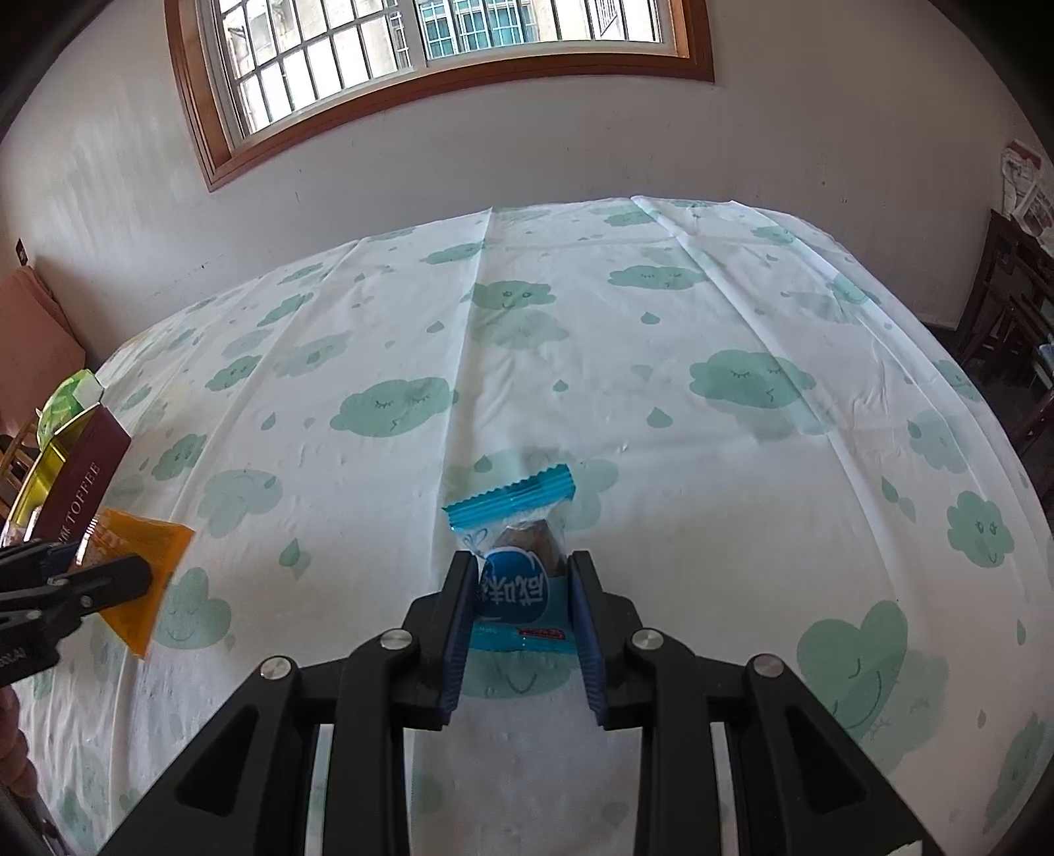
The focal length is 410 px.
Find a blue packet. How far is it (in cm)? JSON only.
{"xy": [514, 524], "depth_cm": 11.8}
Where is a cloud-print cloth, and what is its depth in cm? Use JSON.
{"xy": [796, 479], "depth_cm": 13.8}
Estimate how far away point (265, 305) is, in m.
0.368
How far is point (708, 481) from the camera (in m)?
0.146
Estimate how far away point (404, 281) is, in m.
0.316
